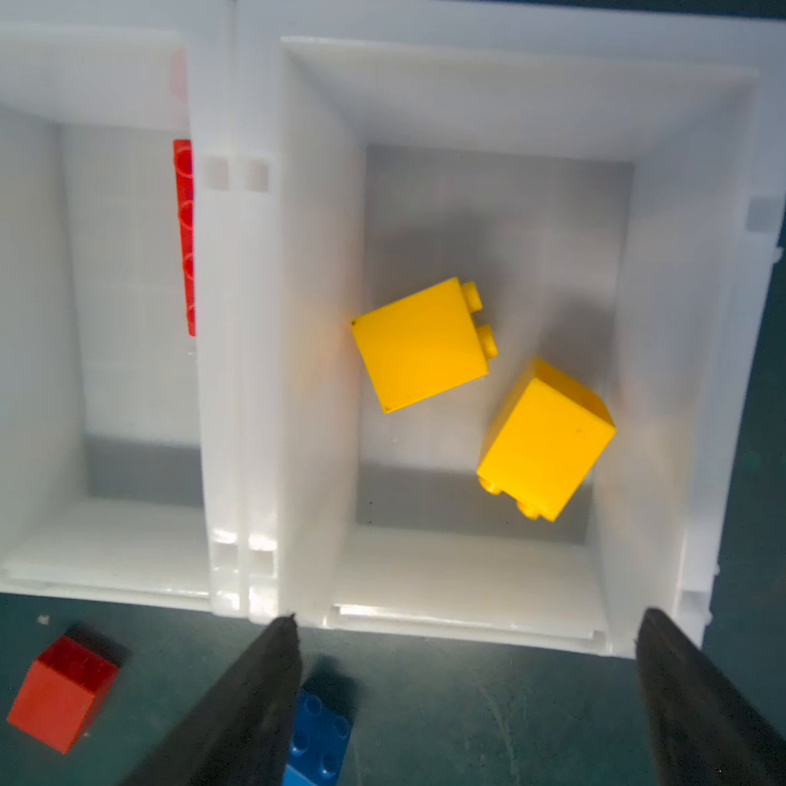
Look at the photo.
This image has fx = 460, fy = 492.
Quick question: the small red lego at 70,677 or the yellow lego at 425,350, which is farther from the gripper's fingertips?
small red lego

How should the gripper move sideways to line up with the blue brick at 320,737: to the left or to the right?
left

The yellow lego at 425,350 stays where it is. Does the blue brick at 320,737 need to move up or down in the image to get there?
up

